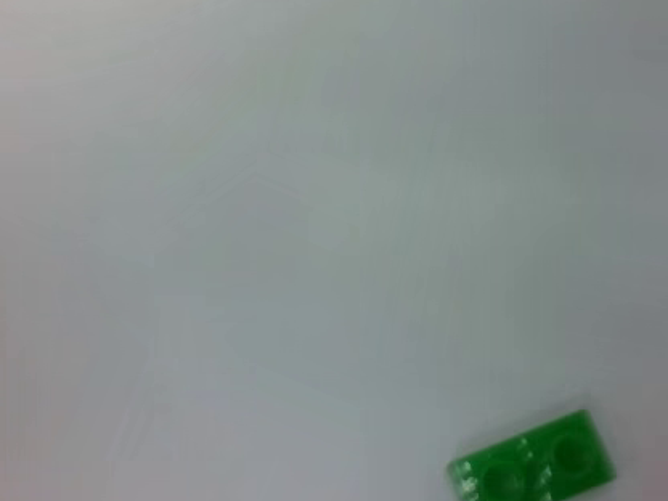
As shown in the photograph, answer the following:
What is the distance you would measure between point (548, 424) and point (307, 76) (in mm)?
97

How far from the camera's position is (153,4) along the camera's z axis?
0.236 meters

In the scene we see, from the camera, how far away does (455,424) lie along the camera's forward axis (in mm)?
211

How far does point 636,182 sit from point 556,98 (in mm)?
27

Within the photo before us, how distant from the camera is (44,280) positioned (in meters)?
0.222

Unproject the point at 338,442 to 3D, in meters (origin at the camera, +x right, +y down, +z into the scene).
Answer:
(0.001, 0.041, 0.211)

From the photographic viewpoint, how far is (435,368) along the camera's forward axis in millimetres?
214

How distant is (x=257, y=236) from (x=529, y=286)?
0.062 metres

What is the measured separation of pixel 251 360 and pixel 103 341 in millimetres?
33

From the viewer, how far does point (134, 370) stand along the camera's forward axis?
0.217 meters

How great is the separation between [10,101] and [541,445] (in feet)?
0.472

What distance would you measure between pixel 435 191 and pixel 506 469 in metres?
0.064

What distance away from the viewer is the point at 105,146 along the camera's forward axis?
0.228 metres

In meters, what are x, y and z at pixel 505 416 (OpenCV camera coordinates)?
(0.037, 0.036, 0.211)

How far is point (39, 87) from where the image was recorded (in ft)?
0.761

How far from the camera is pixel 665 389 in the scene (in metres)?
0.211

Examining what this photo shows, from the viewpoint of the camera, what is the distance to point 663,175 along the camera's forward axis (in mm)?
222

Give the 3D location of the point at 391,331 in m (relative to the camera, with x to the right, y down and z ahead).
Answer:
(0.013, 0.018, 0.216)
